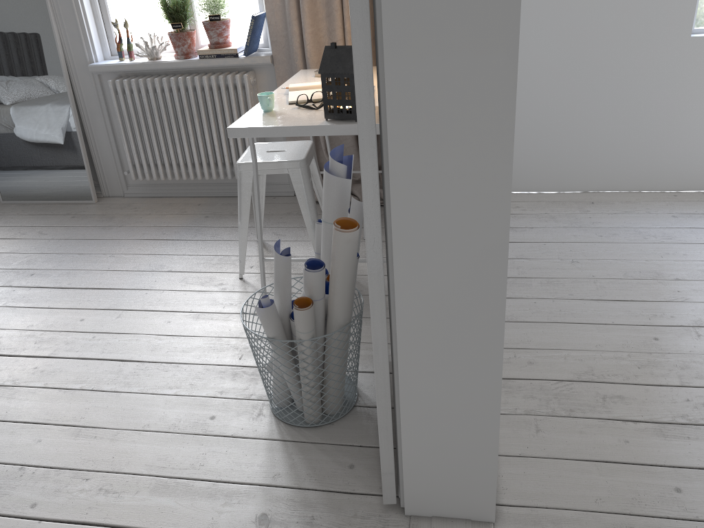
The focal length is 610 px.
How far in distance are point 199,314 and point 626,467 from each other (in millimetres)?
1665

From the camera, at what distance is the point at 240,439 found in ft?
6.07

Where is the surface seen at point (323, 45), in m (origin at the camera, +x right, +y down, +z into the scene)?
(-0.15, -1.12, 3.16)

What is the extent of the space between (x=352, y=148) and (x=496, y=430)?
7.28 feet

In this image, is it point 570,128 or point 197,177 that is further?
point 197,177

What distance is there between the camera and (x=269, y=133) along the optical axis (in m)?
2.10

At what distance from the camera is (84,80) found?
141 inches

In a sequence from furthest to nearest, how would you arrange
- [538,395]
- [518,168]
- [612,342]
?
1. [518,168]
2. [612,342]
3. [538,395]

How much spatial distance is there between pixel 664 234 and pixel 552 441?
1563 mm

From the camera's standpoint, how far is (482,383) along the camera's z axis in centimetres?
133

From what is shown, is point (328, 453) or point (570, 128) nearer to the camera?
point (328, 453)

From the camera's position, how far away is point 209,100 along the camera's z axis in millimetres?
3391

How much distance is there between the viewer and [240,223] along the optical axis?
2.68 m

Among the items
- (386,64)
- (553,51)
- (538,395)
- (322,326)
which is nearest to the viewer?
(386,64)

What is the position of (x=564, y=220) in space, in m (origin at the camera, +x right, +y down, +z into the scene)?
(1.07, -0.21, 3.09)

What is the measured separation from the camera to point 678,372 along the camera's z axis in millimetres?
1980

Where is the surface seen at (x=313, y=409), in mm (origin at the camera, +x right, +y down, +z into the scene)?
(-117, 445, 1840)

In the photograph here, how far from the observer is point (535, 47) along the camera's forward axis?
122 inches

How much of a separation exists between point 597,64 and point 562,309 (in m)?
1.46

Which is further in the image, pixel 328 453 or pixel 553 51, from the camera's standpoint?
pixel 553 51

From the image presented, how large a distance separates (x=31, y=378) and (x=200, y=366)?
24.3 inches

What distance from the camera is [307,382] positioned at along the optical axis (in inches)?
70.0

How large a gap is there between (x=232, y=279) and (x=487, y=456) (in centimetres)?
165
